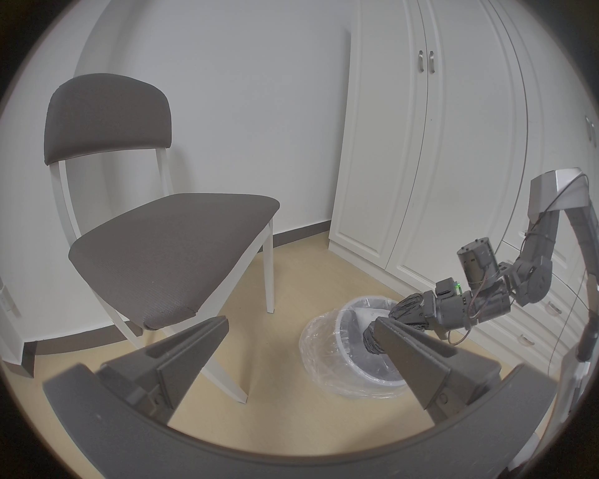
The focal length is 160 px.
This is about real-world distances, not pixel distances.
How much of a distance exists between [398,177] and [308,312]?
67.8cm

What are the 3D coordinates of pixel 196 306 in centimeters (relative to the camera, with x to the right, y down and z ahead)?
(-8.8, 5.7, 11.9)

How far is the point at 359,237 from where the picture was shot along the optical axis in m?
0.83

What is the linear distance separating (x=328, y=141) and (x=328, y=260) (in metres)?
0.76

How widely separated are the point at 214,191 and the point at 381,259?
2.830 ft

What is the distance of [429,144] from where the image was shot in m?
0.45

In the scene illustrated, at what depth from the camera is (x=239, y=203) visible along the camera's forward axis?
13.25 inches

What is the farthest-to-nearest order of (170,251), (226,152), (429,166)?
(226,152), (429,166), (170,251)

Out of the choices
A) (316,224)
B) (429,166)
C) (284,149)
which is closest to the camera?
(429,166)

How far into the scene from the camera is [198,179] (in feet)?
1.95

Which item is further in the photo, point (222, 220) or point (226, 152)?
point (226, 152)

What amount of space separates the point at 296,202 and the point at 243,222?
775 millimetres

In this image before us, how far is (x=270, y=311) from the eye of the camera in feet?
1.94

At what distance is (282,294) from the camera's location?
2.269 ft

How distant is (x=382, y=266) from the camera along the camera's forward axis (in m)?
0.76

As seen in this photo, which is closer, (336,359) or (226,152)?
(336,359)

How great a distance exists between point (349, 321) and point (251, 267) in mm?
618

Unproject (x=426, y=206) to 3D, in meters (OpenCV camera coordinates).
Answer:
(0.506, -0.135, 0.532)

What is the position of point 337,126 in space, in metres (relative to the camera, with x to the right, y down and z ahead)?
(0.248, -0.745, 0.903)

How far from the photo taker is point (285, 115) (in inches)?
27.11

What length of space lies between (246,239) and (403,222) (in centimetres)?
67.0

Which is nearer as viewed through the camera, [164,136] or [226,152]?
[164,136]
